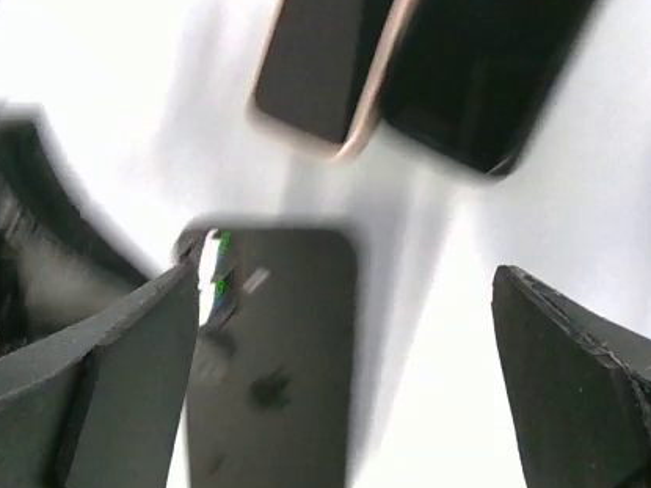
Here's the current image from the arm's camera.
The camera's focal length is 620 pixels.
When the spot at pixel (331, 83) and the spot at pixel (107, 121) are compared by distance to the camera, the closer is the spot at pixel (331, 83).
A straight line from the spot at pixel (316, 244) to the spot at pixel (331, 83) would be 11 centimetres long.
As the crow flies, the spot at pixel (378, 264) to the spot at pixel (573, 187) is 10 centimetres.
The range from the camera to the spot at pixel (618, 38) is 23 centimetres.
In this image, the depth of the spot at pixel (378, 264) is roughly 30 centimetres.
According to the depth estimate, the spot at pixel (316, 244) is 23 centimetres from the camera.
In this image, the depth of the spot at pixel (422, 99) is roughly 27 centimetres.
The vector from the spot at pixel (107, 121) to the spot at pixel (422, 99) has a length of 23 centimetres.
